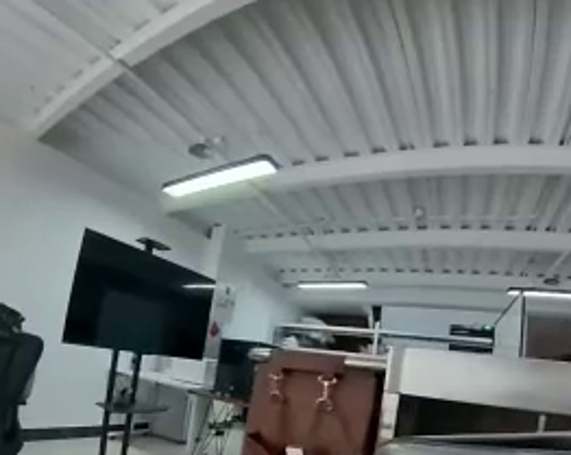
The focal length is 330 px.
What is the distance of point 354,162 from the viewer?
298.2 centimetres

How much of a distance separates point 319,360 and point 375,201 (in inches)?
127.41

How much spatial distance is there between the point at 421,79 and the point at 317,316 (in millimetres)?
3936

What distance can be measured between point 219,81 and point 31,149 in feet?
5.716

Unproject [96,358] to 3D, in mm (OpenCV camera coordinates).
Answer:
(-1845, 1168, 2704)

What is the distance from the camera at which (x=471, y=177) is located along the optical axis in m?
2.928

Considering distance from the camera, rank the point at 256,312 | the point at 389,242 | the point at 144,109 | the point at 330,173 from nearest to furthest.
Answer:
the point at 144,109 < the point at 330,173 < the point at 389,242 < the point at 256,312

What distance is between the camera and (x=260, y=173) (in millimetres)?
2649

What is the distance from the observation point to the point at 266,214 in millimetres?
4178

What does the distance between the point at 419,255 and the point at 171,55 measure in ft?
12.433

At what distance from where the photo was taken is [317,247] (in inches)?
177.52

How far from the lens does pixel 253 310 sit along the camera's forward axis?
4868mm

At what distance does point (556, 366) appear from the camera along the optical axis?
1.280 feet

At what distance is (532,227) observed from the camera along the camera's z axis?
11.192 ft

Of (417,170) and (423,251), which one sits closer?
(417,170)

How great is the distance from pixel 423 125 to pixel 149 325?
249.6 centimetres

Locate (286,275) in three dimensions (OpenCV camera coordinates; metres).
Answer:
(0.022, 0.760, 5.329)

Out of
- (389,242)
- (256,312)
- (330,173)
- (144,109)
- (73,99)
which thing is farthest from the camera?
(256,312)

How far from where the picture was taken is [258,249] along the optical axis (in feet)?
15.735

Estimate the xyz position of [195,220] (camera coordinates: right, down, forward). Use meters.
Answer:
(-1.181, -0.116, 4.356)

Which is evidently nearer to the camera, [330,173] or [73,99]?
[73,99]

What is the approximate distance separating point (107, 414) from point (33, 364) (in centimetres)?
79.1

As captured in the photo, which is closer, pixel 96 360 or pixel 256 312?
pixel 96 360
